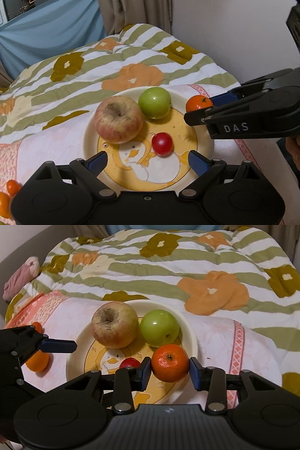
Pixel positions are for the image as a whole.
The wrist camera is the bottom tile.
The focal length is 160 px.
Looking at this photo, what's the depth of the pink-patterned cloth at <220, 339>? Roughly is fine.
It's 24 centimetres away.
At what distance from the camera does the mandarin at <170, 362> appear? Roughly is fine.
Roughly 13 centimetres.
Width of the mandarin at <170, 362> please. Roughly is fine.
3 centimetres, roughly.
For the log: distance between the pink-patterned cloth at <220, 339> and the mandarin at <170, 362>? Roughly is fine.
It comes to 13 centimetres.
